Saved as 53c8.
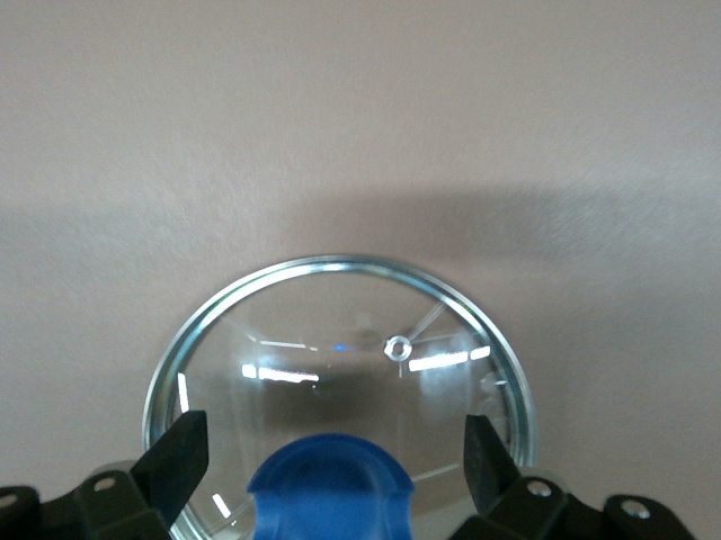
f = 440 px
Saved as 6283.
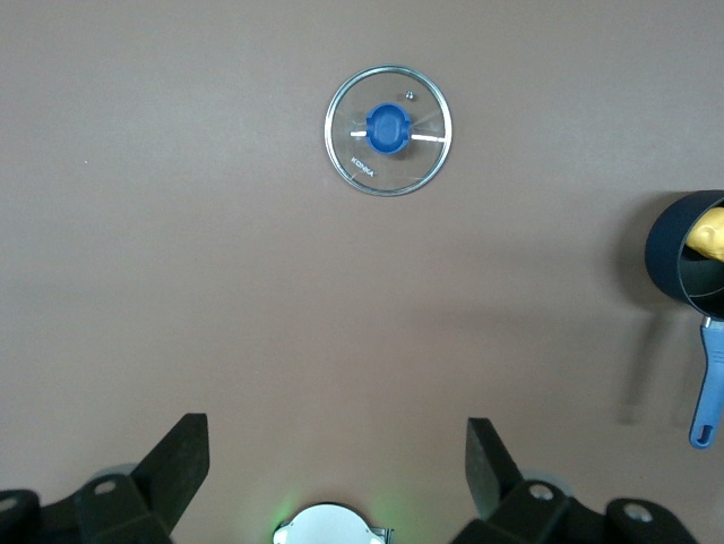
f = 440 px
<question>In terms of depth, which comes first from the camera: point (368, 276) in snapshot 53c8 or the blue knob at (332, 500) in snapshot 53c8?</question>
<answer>The blue knob at (332, 500) in snapshot 53c8, by the look of it.</answer>
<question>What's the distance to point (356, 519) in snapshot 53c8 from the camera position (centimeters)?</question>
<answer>About 13.5 cm.</answer>
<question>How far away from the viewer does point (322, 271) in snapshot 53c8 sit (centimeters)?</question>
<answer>About 18.8 cm.</answer>
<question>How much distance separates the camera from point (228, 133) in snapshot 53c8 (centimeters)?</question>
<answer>Somewhere near 18.1 cm.</answer>
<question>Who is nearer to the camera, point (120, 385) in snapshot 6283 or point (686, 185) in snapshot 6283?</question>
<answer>Closer: point (686, 185) in snapshot 6283</answer>
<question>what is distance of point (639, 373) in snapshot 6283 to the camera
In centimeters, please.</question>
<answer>It's 65.9 cm away.</answer>
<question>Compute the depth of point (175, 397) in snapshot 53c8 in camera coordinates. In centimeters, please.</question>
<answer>Approximately 19.3 cm.</answer>
